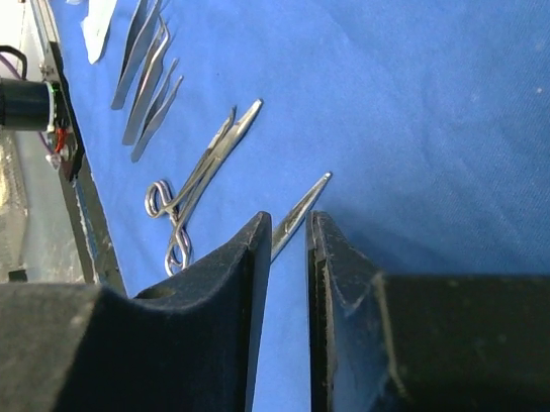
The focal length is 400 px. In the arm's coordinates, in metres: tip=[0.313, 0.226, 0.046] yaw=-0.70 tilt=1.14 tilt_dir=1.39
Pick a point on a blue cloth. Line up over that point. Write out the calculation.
Blue cloth: at (444, 68)
Where the gripper would land: (327, 214)
Error right in the picture ≈ 0.053 m
Error up in the picture ≈ 0.049 m
Picture right, in the arm's axes = (cos(yaw), sin(yaw)) = (cos(-0.70), sin(-0.70)) = (0.765, -0.644)
Picture up, in the arm's axes = (-sin(yaw), cos(yaw)) = (0.644, 0.765)
Move = error right × picture right + error up × picture up = 0.053 × (0.765, -0.644) + 0.049 × (0.644, 0.765) = (0.072, 0.003) m
New position = tip + move = (0.313, 0.226) + (0.072, 0.003) = (0.385, 0.229) m
Length of the move = √(0.072² + 0.003²) = 0.072 m
Lined up to begin with (within 0.02 m)? 0.072 ≥ 0.02, so no
